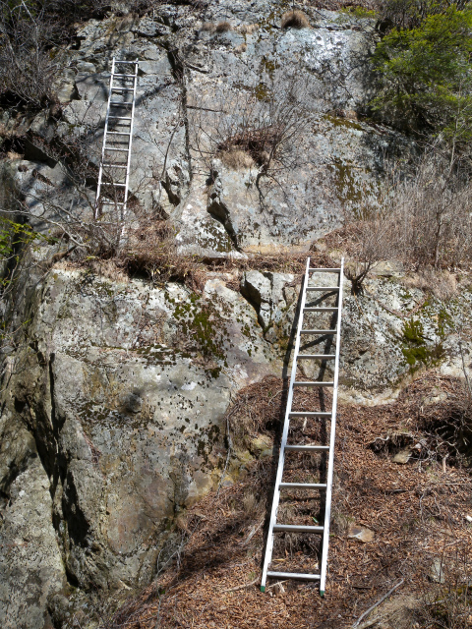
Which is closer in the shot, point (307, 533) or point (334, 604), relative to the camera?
point (334, 604)

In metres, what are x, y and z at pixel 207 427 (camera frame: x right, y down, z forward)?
(-0.29, 1.18, 5.09)

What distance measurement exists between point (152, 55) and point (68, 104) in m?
2.08

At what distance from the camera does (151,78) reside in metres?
8.92

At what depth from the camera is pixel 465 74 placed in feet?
28.5

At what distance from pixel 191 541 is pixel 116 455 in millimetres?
1046

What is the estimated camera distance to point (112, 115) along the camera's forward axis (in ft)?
27.7

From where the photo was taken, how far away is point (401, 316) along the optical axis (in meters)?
6.33

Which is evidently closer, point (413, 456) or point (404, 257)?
point (413, 456)

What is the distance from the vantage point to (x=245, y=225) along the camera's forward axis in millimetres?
7242

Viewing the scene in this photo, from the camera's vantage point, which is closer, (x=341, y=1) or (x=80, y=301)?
(x=80, y=301)

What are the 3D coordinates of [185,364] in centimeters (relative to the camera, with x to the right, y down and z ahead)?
(-56, 55, 538)

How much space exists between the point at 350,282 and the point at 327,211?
1773 millimetres

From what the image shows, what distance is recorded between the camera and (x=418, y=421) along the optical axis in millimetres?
5266

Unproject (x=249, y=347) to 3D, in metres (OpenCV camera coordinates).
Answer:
(0.16, 0.40, 5.91)

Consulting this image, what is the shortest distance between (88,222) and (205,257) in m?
1.65

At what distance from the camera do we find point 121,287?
5.89 meters

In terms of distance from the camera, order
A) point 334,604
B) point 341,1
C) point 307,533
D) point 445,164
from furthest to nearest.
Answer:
point 341,1, point 445,164, point 307,533, point 334,604

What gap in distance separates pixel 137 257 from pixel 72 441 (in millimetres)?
2388

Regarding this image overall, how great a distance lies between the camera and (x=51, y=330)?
5.44 metres

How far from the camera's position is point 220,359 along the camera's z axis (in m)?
5.66

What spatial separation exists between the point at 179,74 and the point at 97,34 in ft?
6.72

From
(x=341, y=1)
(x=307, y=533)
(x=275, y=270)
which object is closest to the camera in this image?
(x=307, y=533)
